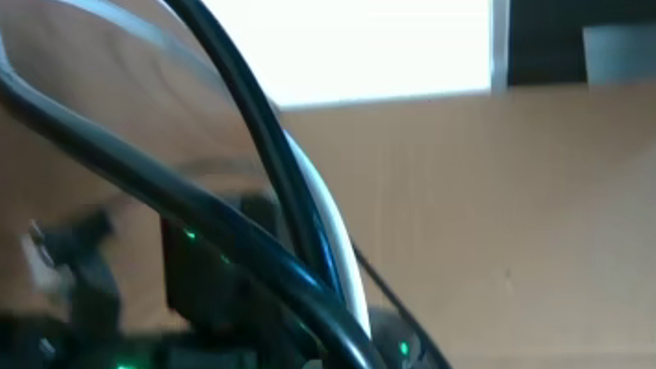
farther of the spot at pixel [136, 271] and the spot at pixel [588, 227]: The spot at pixel [588, 227].
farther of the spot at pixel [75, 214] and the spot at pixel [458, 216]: The spot at pixel [458, 216].
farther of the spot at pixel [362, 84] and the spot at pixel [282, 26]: The spot at pixel [362, 84].
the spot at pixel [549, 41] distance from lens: 918mm.
